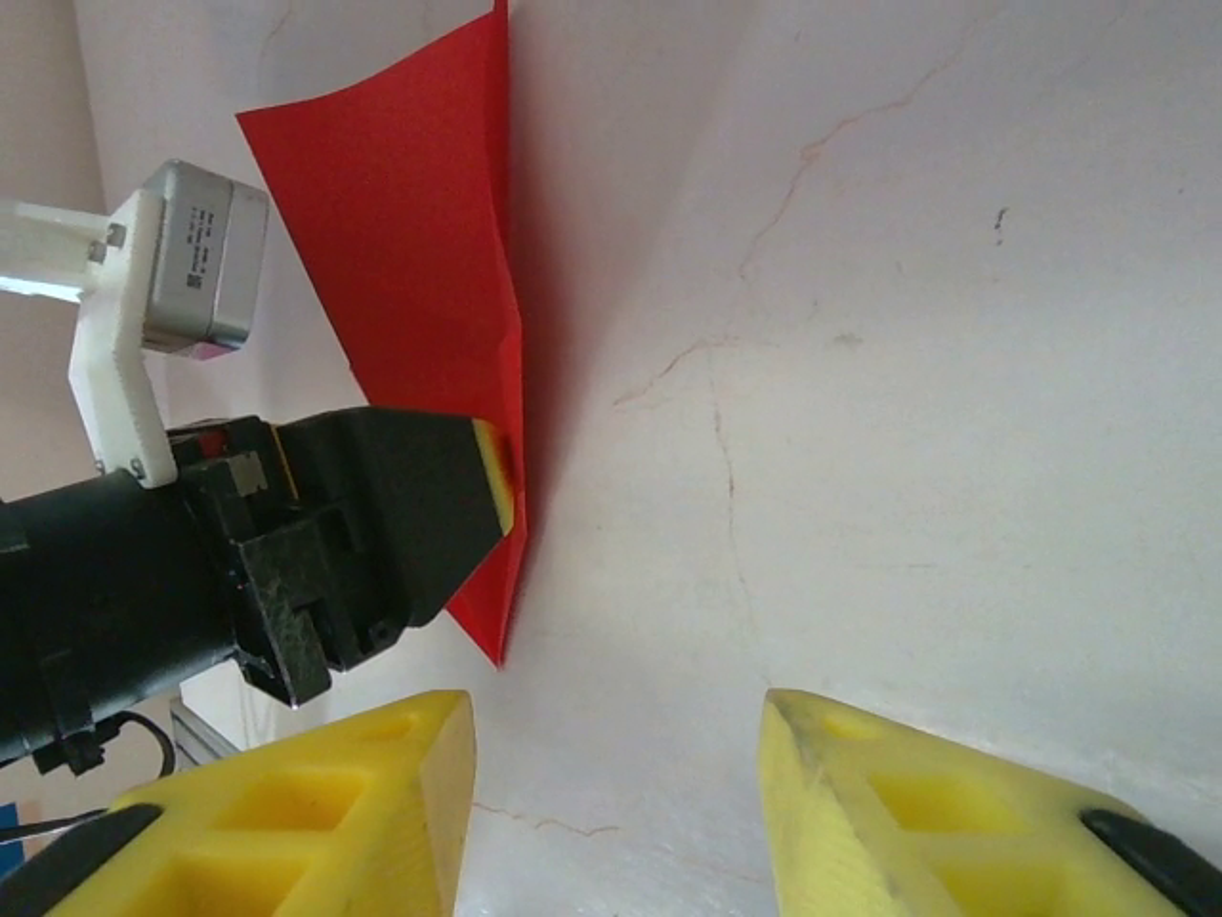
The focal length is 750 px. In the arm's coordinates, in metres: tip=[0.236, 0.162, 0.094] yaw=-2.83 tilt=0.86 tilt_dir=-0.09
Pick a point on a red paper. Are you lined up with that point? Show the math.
Red paper: pixel (411, 230)
Going straight down, the gripper lands at: (920, 581)
Offset right in the picture ~ -0.166 m
Offset up in the picture ~ 0.082 m
Picture right, in the arm's axes = (cos(yaw), sin(yaw)) = (cos(-2.83), sin(-2.83)) = (-0.952, -0.307)
Picture up, in the arm's axes = (-sin(yaw), cos(yaw)) = (0.307, -0.952)
Move = offset right * picture right + offset up * picture up = -0.166 * (-0.952, -0.307) + 0.082 * (0.307, -0.952) = (0.183, -0.027) m
New position = tip + move = (0.236, 0.162) + (0.183, -0.027) = (0.419, 0.135) m
Distance to move = sqrt(0.183**2 + (-0.027)**2) = 0.185 m
Lined up (within 0.02 m)? 0.185 >= 0.02, so no
